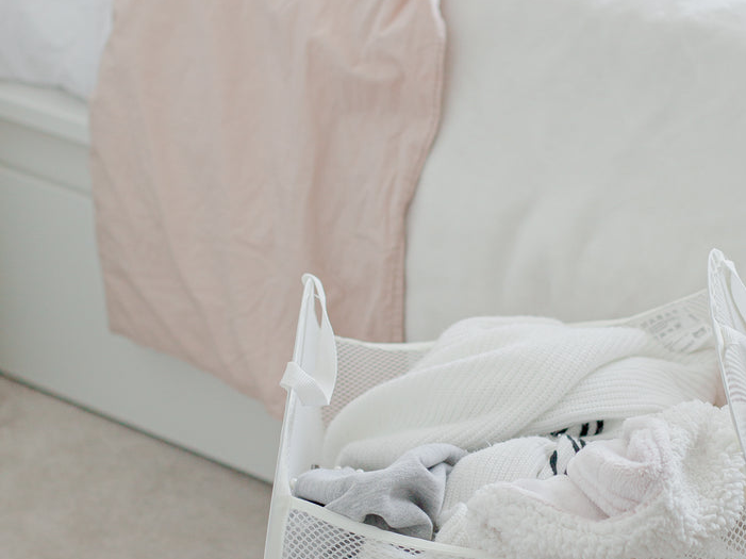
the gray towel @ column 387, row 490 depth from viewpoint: 1.4 metres.
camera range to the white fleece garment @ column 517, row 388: 1.5 metres.
